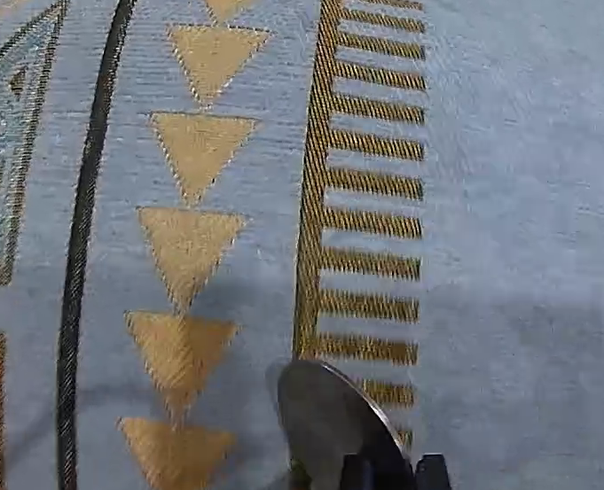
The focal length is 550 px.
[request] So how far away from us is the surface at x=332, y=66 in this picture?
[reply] 14.8 cm.
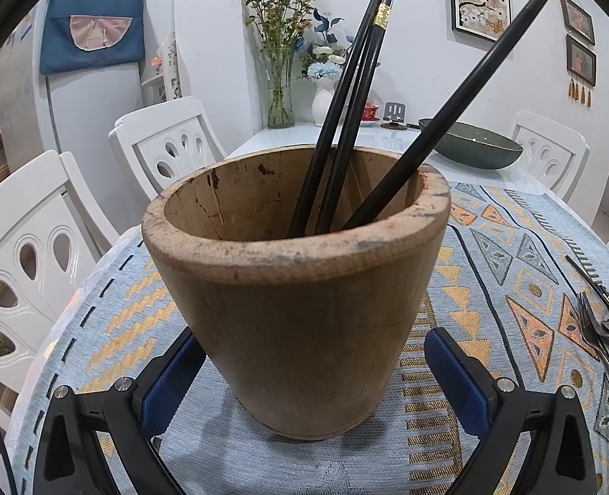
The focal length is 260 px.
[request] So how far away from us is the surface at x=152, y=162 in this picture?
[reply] 44.3 cm.
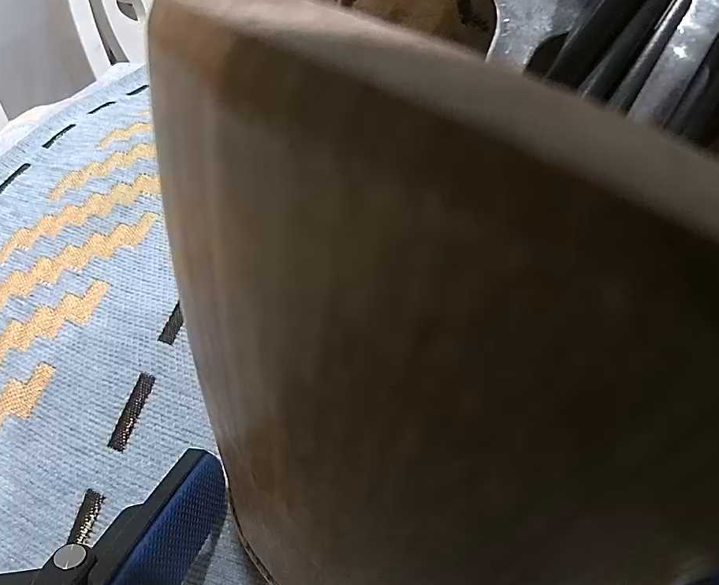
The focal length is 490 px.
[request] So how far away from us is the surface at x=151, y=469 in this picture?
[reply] 11.8 cm.
